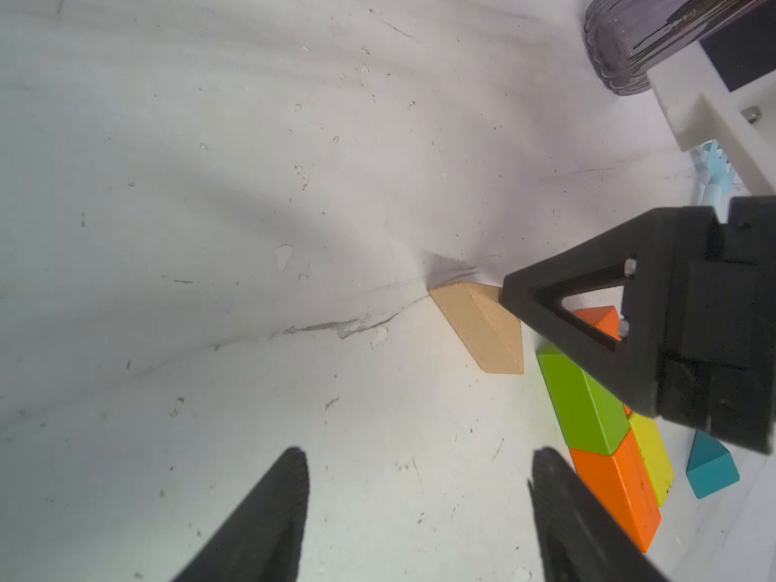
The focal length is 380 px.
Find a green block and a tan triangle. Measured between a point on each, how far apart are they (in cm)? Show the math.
Green block: pixel (590, 413), depth ≈ 22.6 cm
Tan triangle: pixel (485, 325), depth ≈ 19.5 cm
Offset across the image ≈ 8.6 cm
Depth offset = 22.6 - 19.5 = 3.1 cm
Total distance = √(offset across the image² + depth offset²) = √(8.6² + 3.1²) = 9.1 cm
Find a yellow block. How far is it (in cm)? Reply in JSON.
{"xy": [658, 465], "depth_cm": 25.4}
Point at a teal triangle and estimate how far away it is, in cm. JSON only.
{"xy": [707, 453], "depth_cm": 34.3}
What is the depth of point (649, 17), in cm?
33.7
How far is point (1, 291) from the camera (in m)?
0.11
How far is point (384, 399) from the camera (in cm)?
17.5
